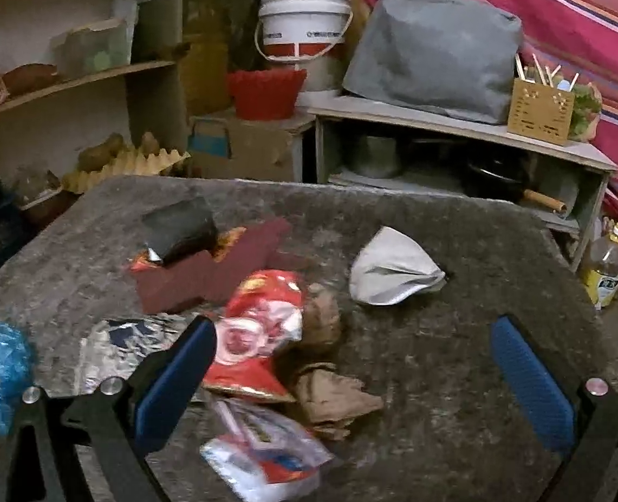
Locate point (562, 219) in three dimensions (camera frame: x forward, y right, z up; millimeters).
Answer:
(666, 638, 67)

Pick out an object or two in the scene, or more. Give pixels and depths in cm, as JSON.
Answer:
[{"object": "dark pouch", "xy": [179, 228], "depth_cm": 32.0}, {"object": "brown crumpled paper", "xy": [330, 393], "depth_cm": 18.1}, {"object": "red wrapper", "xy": [254, 334], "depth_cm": 19.3}, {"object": "white-and-red packet", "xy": [265, 458], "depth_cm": 14.6}, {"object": "low cabinet", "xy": [460, 134], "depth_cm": 64.4}]

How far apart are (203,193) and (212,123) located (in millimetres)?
434

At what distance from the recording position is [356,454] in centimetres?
17.7

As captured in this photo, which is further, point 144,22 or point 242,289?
point 144,22

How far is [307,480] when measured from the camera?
0.496 ft

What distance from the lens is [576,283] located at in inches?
10.81

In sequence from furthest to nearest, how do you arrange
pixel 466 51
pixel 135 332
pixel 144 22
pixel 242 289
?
pixel 144 22 > pixel 466 51 > pixel 135 332 > pixel 242 289

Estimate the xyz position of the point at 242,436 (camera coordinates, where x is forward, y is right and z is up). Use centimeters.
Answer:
(15.5, -3.7, -9.8)

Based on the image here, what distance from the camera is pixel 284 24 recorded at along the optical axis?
2.724 feet

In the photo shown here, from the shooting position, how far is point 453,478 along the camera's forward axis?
0.152 metres

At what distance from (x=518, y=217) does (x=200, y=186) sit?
461 mm

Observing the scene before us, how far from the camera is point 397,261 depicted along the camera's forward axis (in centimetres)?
29.0

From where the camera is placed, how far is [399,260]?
0.291m

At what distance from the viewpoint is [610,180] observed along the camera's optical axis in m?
0.806

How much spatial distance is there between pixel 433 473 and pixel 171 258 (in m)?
0.285

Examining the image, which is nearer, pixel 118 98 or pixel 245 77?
pixel 245 77

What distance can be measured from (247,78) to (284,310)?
29.01 inches
